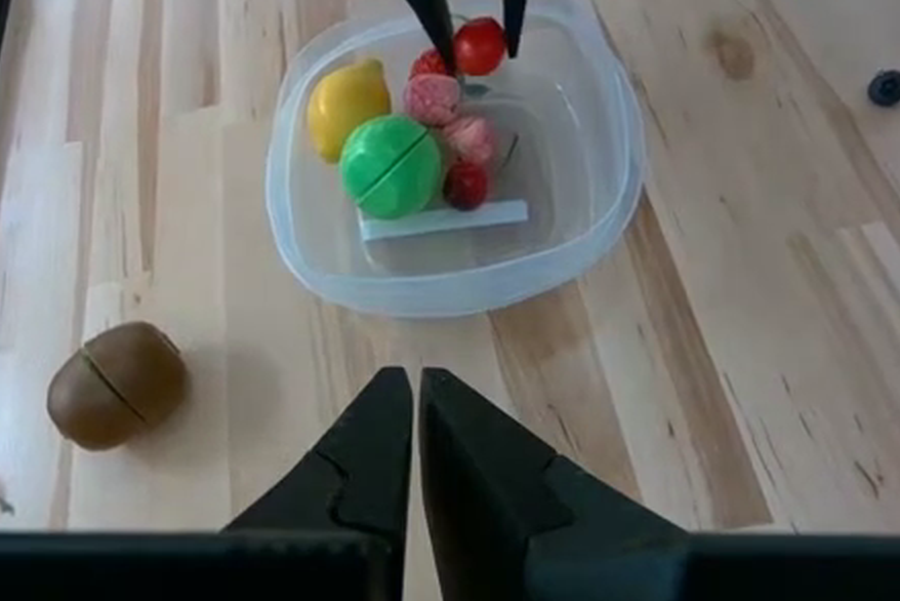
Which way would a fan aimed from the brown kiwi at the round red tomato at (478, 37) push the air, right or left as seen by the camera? right
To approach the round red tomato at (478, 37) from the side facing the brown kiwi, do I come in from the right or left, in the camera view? left
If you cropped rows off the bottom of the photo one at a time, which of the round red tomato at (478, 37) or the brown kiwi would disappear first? the brown kiwi
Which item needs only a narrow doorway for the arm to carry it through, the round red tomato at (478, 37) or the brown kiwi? the round red tomato
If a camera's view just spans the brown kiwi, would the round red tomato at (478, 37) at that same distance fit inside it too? yes
